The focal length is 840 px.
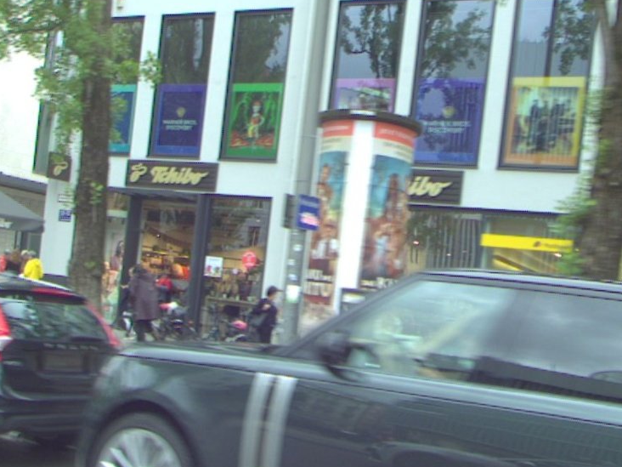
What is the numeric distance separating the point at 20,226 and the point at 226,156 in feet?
21.9

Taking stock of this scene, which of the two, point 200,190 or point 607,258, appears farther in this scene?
point 200,190

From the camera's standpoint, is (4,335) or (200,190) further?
(200,190)

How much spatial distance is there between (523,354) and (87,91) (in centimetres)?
1017

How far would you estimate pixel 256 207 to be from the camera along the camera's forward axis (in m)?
22.5

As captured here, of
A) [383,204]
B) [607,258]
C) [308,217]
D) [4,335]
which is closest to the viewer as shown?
[4,335]

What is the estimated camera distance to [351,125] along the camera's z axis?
12.0m

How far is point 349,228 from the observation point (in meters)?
11.9

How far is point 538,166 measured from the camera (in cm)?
1710

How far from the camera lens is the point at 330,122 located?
1218 cm

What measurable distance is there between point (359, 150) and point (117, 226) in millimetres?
12986

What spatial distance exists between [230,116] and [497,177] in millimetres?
6833

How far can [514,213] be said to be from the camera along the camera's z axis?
1725 cm

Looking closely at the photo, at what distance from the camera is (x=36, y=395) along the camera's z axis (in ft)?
20.1

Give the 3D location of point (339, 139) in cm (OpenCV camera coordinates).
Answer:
(39, -126, 1208)

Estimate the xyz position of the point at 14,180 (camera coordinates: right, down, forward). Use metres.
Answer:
(-12.16, -2.08, 33.97)

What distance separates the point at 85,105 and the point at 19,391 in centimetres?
738

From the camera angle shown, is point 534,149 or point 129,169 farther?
point 129,169

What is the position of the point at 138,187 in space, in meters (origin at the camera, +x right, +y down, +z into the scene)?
(-4.42, -1.11, 21.39)

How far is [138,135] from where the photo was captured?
21614mm

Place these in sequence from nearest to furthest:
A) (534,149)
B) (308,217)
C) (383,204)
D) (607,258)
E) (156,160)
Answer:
(607,258) < (308,217) < (383,204) < (534,149) < (156,160)

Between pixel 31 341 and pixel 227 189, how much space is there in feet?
46.9

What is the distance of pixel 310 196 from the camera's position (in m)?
10.7
